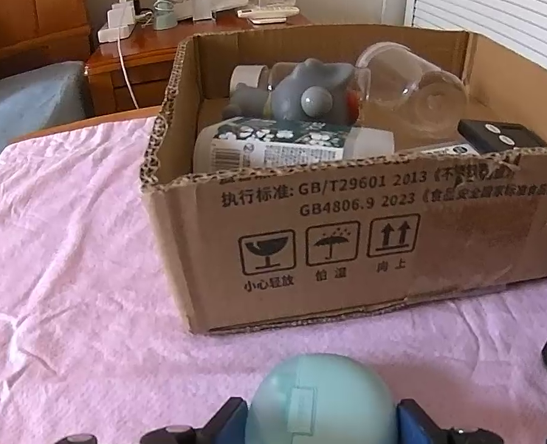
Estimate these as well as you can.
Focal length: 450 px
Operator: Of the pink cloth @ x=41, y=281 and the cardboard box @ x=389, y=232, which has the smaller depth?
Robot: cardboard box
Operator: Of the swab jar @ x=292, y=147 and the surface at x=330, y=163, which has the smaller depth?
Robot: surface at x=330, y=163
Operator: Of the wooden nightstand @ x=134, y=69 and the pale teal egg-shaped case @ x=321, y=430, which has the smaller depth?
Robot: pale teal egg-shaped case
Operator: Of the grey toy @ x=309, y=91 and the surface at x=335, y=435, which has the smaller depth?
Robot: surface at x=335, y=435
Operator: Of the surface at x=540, y=357 and the black timer @ x=501, y=135, which has the smaller depth?
Robot: surface at x=540, y=357
Operator: Of the surface at x=381, y=135 and the surface at x=36, y=383, which has the smaller depth?
Robot: surface at x=36, y=383
Operator: Where along the depth axis is the surface at x=410, y=71, counting from the camera? (in metres) Number only.
Robot: 0.279
Operator: What is the distance between the camera and the surface at x=70, y=259? (in metres) Number only.
Robot: 0.238
